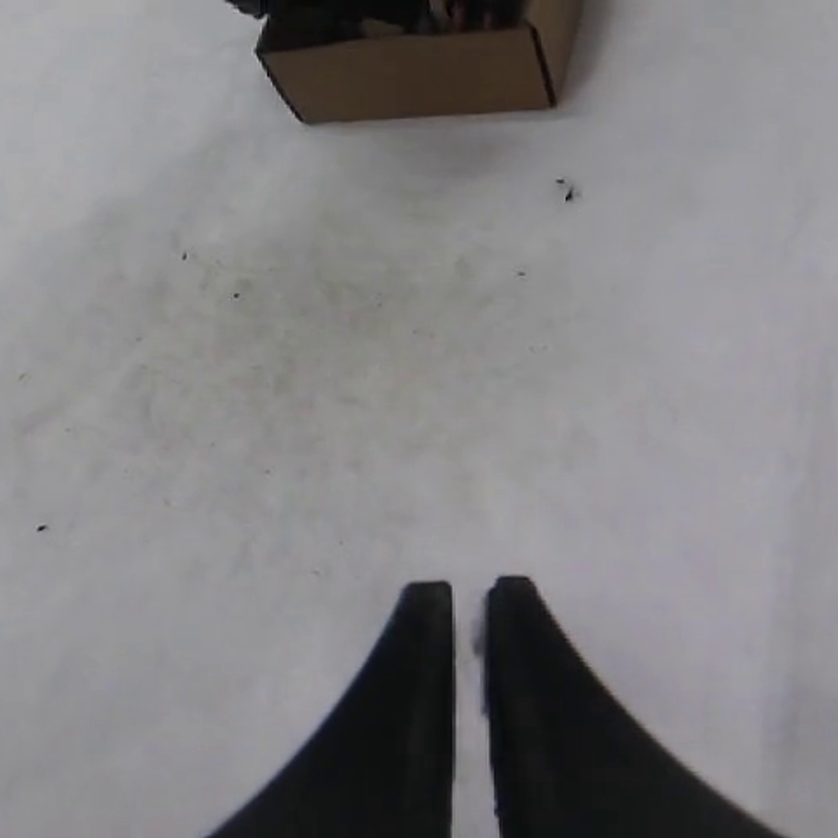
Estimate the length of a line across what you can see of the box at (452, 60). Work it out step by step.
True size ≈ 15.6 cm
Opposite edges: (267, 74), (570, 52)
Size in pixels = √((570 - 267)² + (74 - 52)²) = 304 px
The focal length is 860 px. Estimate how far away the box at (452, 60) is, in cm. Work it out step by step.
Depth = focal length × true size / size in pixels = 860 × 15.6 / 304 = 44.1 cm
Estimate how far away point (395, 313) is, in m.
0.399
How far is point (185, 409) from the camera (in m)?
0.414
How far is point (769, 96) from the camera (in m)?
0.386
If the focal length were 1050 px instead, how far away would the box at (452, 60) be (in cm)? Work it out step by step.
Depth = focal length × true size / size in pixels = 1050 × 15.6 / 304 = 53.9 cm
